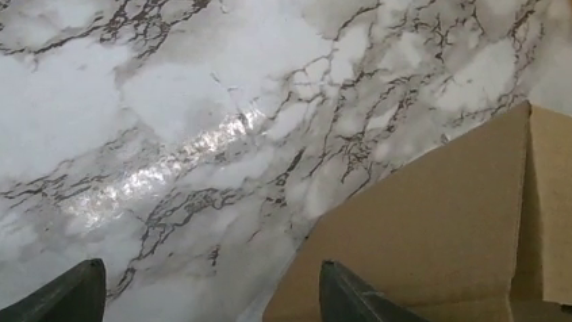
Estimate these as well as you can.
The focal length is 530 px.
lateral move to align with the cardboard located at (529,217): right by 3.1 in
